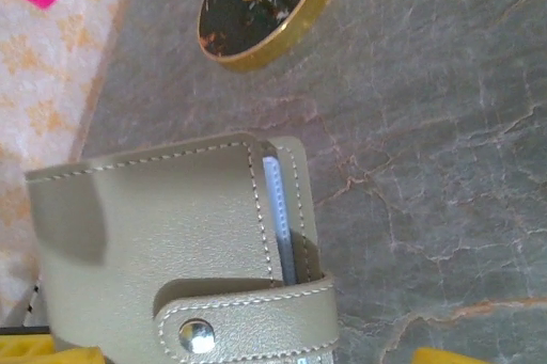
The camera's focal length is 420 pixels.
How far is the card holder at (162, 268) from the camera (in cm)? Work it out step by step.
Actual size ~ 8.2 cm
Edge pixels: (54, 335), (333, 292)
Apparent size = sqrt((333 - 54)**2 + (335 - 292)**2) = 282 px
Distance = focal length * actual size / apparent size = 420 * 8.2 / 282 = 12.2 cm
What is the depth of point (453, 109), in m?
0.24
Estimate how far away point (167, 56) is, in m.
0.49
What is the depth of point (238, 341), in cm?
11.1
